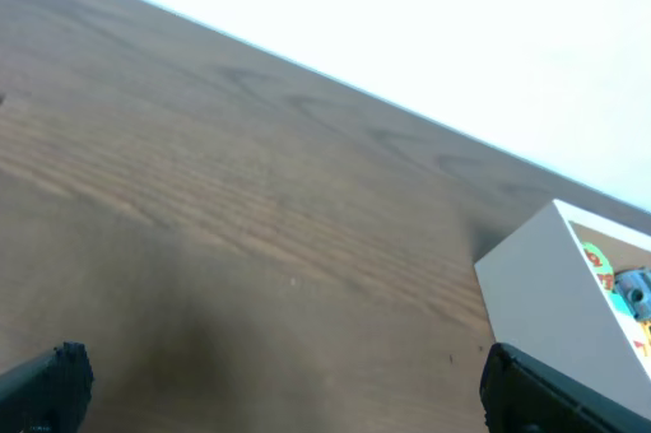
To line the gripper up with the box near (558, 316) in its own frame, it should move 21.0 cm to the right and 12.8 cm down.
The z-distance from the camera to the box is 30.7 cm.
